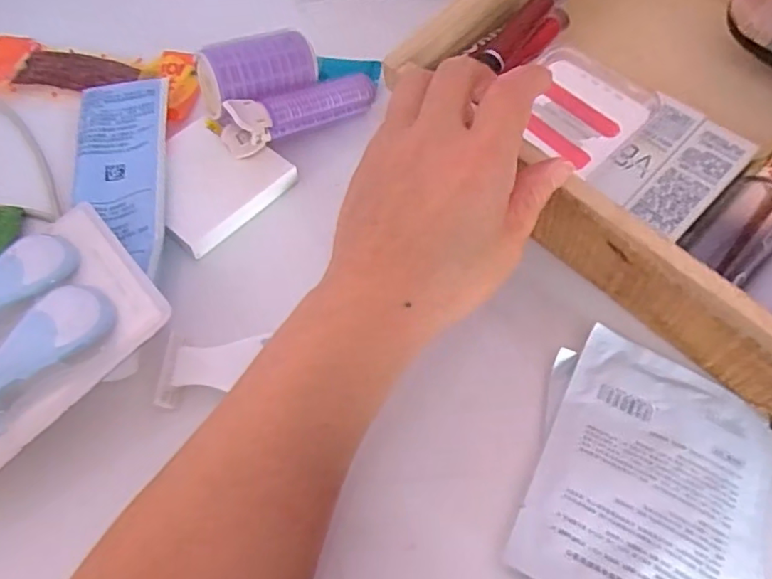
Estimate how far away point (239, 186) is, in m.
0.34
